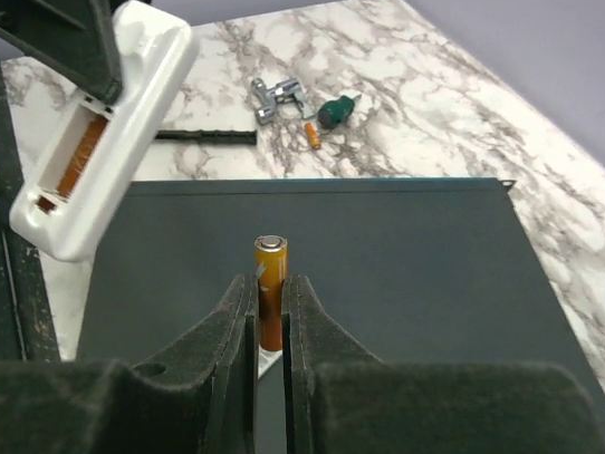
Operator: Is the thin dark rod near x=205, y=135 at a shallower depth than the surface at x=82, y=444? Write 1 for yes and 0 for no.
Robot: 0
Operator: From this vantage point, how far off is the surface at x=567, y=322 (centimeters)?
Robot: 41.3cm
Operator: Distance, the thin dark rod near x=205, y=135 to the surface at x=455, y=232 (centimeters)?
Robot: 32.6cm
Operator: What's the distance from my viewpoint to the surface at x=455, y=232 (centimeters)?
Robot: 46.6cm
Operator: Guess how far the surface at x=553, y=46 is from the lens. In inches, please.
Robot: 25.2in
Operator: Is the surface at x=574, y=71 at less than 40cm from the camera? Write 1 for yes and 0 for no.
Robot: 0
